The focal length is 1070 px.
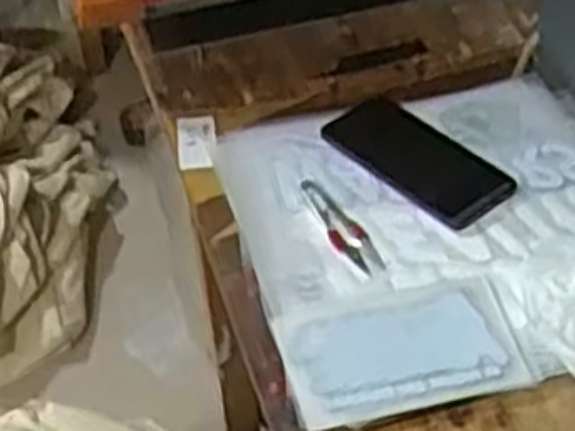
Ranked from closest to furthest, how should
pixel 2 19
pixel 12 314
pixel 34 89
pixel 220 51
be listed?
1. pixel 220 51
2. pixel 12 314
3. pixel 34 89
4. pixel 2 19

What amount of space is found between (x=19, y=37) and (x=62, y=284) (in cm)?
79.1

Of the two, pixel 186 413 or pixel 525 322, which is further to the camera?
pixel 186 413

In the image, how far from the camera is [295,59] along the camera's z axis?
99.2cm

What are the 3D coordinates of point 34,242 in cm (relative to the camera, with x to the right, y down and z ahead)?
(-40.7, 4.3, 171.5)

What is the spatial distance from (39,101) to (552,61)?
4.345ft

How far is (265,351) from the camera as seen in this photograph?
75.1 cm

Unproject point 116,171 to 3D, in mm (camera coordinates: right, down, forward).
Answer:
(-332, -85, 2072)

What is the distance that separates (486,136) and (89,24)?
0.352 m

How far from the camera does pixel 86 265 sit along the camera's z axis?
1768 mm

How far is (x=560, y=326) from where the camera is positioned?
28.93 inches

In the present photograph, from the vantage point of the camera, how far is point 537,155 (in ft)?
2.879

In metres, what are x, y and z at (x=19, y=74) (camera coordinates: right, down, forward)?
(-0.494, -0.259, 1.959)

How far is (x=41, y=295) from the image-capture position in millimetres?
1706

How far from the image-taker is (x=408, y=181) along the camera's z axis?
873 millimetres

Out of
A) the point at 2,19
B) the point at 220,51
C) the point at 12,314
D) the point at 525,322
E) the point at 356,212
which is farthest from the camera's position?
the point at 2,19

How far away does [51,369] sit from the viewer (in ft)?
5.659

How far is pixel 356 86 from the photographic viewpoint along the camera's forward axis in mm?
956

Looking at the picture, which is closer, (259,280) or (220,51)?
(259,280)

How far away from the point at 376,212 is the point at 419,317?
0.363ft

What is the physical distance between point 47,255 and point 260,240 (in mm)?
977

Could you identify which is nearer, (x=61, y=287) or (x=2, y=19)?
(x=61, y=287)

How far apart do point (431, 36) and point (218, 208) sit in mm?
278
